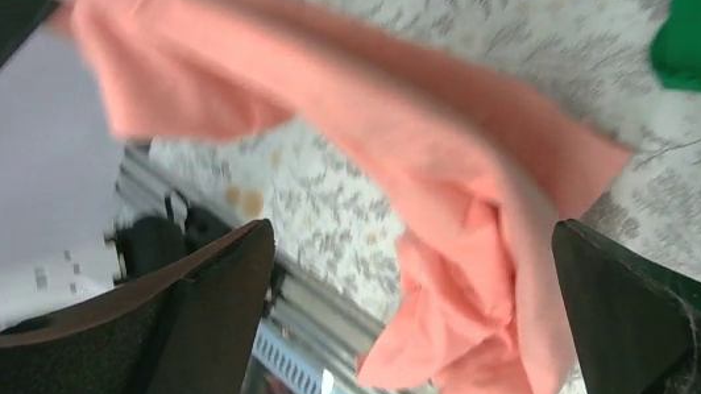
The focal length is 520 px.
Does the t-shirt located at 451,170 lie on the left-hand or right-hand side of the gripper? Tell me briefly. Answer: In this image, the t-shirt located at 451,170 sits on the gripper's right.
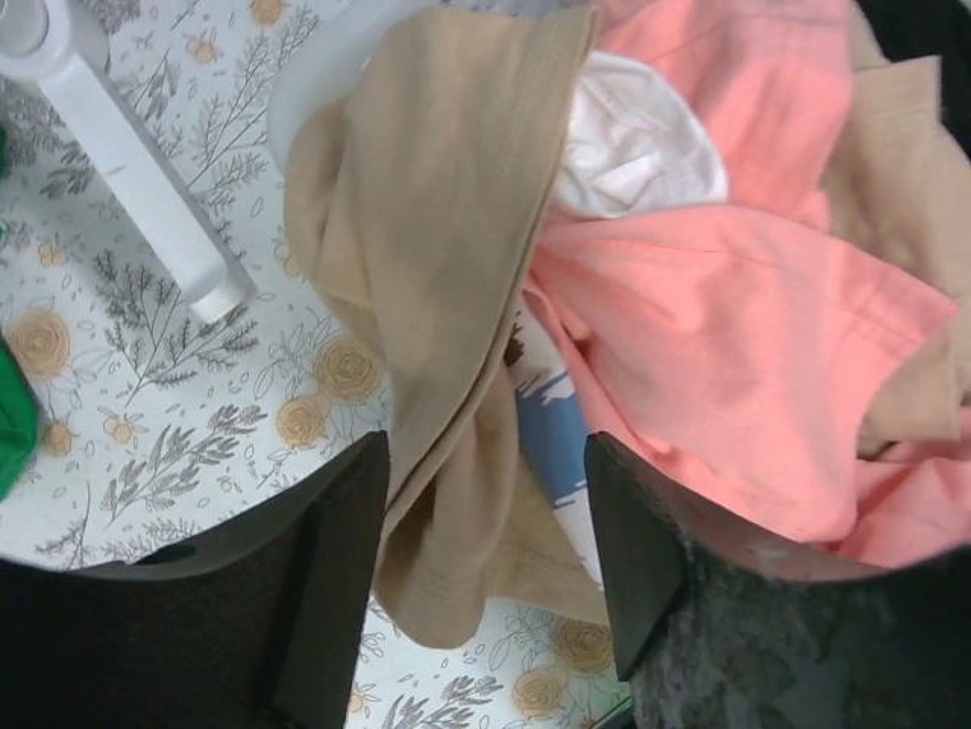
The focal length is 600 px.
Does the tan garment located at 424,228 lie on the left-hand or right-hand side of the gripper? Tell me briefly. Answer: In this image, the tan garment located at 424,228 sits on the gripper's left.
